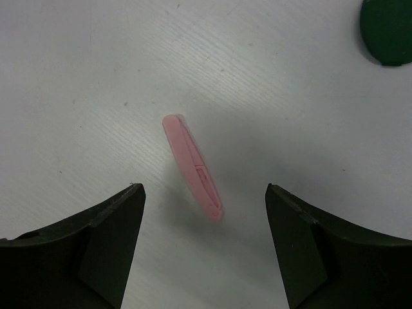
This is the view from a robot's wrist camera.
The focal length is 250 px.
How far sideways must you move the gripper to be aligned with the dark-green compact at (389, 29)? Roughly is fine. right 108 millimetres
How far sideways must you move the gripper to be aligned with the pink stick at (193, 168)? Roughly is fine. left 7 millimetres
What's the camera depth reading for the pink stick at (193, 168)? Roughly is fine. ~175 millimetres
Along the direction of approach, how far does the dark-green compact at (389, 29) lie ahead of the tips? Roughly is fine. ~70 millimetres
